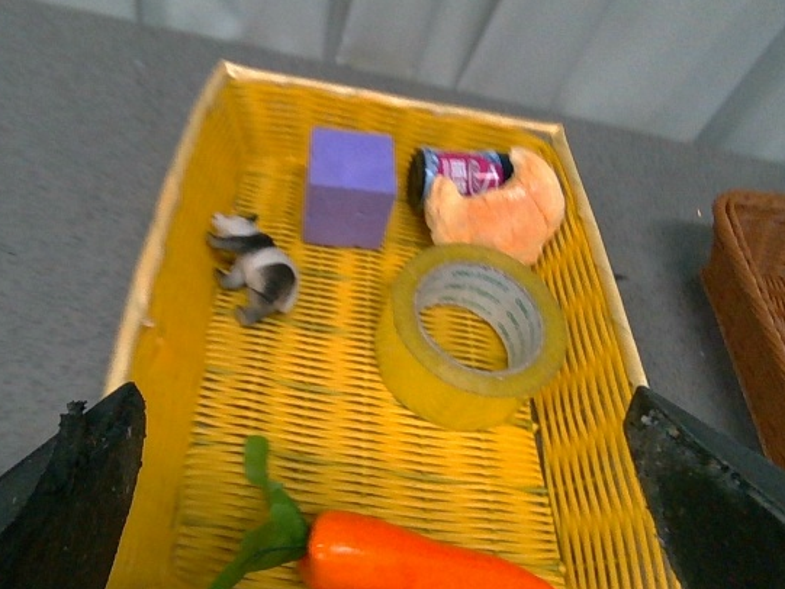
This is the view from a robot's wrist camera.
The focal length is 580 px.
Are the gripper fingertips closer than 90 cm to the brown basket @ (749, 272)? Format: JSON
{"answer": true}
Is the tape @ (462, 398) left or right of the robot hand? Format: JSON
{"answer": "right"}
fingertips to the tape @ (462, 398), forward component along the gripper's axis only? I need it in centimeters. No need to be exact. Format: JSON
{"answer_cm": 17}
